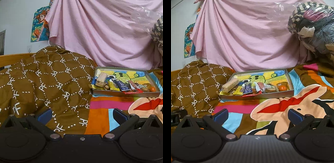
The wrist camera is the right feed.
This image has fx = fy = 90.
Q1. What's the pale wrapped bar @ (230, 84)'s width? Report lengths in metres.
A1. Close to 0.042 metres.

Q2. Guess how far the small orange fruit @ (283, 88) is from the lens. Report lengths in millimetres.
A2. Close to 376 millimetres.

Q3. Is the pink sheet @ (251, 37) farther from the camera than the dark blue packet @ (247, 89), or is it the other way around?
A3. The pink sheet lies farther out.

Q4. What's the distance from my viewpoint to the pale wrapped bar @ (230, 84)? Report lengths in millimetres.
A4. Estimated at 448 millimetres.

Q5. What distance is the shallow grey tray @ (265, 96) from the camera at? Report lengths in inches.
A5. The depth is 15.4 inches.

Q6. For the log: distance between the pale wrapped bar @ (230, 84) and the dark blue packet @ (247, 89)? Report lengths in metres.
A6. roughly 0.097 metres

